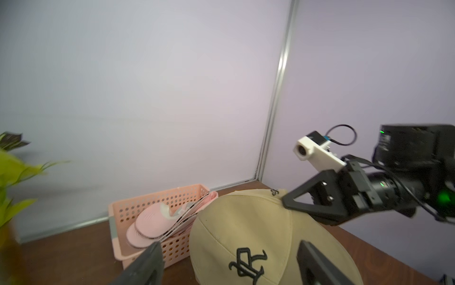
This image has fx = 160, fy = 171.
left or right for the beige baseball cap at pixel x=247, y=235
right
Determine the axial distance between the fingertips and the beige baseball cap. Report lengths in mm.
79
